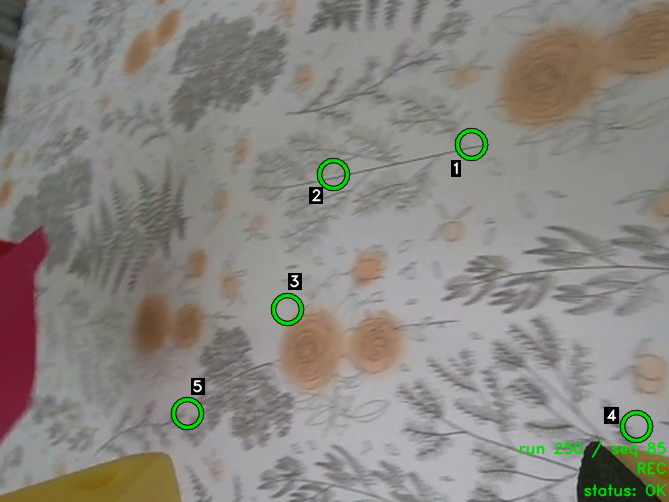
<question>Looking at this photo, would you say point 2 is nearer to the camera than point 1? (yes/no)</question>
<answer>No</answer>
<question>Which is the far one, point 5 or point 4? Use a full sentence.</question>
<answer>When point 5 and point 4 are compared by camera distance, the farther is point 5.</answer>
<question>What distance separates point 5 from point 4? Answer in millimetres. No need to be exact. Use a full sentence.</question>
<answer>The estimated distance from point 4 to point 5 is 252 mm.</answer>
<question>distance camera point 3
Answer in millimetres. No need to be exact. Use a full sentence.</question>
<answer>Seen from the camera, point 3 lies at a depth of 309 mm.</answer>
